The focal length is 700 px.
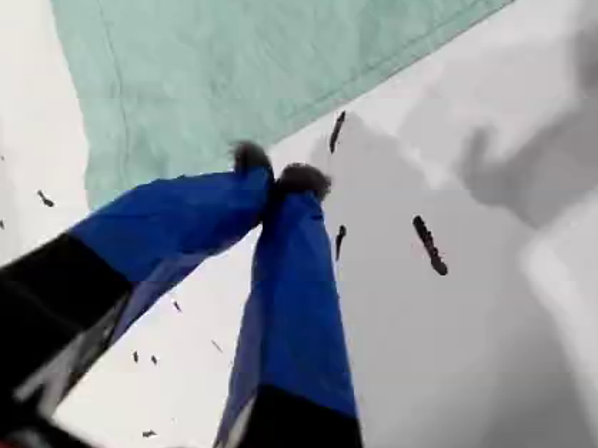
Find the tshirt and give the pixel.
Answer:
(289, 7)

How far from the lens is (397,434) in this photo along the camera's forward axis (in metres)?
0.170

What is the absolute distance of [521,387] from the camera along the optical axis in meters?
0.149

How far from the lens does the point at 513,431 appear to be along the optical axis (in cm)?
15.2

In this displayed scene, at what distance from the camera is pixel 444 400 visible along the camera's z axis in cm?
16.1
